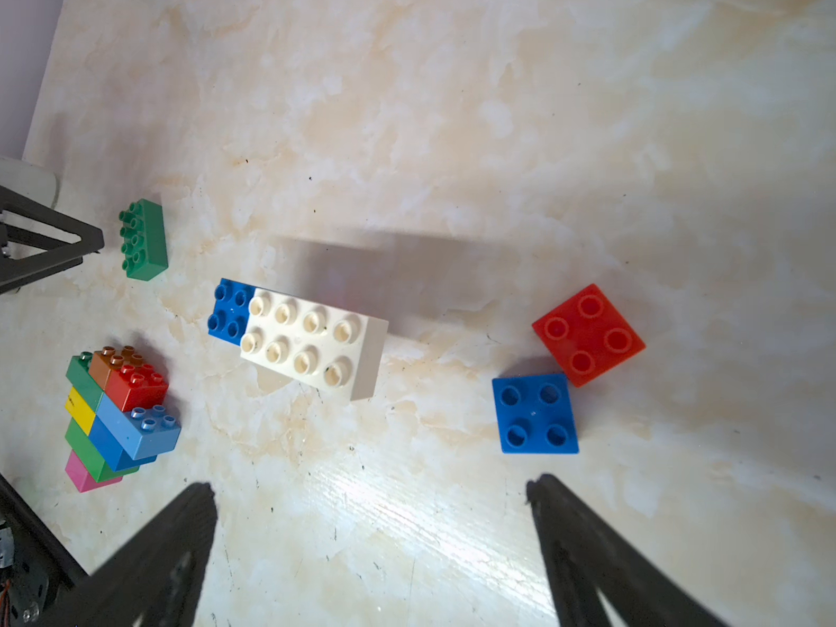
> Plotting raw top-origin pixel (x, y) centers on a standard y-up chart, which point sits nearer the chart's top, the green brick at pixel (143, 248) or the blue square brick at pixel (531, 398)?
The blue square brick
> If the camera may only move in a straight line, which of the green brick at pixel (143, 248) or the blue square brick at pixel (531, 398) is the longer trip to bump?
The green brick
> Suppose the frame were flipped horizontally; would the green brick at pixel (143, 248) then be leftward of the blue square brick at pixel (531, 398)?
No
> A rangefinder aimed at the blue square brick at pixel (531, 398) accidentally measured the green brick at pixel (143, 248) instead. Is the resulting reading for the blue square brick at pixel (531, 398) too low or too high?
Too high
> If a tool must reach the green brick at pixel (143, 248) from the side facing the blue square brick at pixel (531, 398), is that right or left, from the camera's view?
Right
